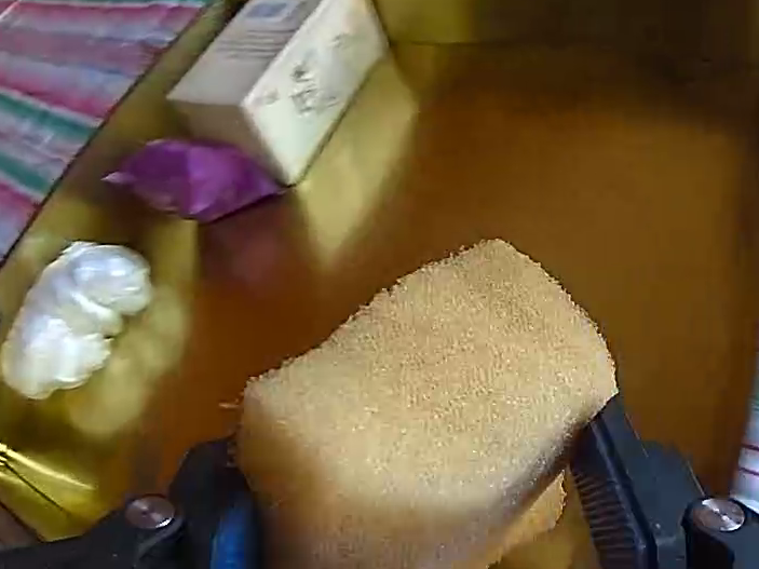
Query: Rotating the image by a half turn, which half holds the gold metal tray near (x=541, y=147), right or left?
Result: Left.
Query: Pulled directly away from the camera, would the tan sponge lead the way ahead of the purple pouch?
Result: No.
Query: To put the purple pouch dead centre, is aiming the camera a bit more to the left the correct fix?
Result: Yes.
Query: If a crop box centered on the purple pouch were slid until it was centered on the tan sponge, would it slide left or right?
Result: Right.
Query: The gold metal tray near (x=541, y=147) sits toward which compass direction, west or east, if this photo was taken with the camera level and looking south?
Result: West.
Query: Would the tan sponge need a longer hook than the purple pouch to pull it in to the camera?
Result: No.
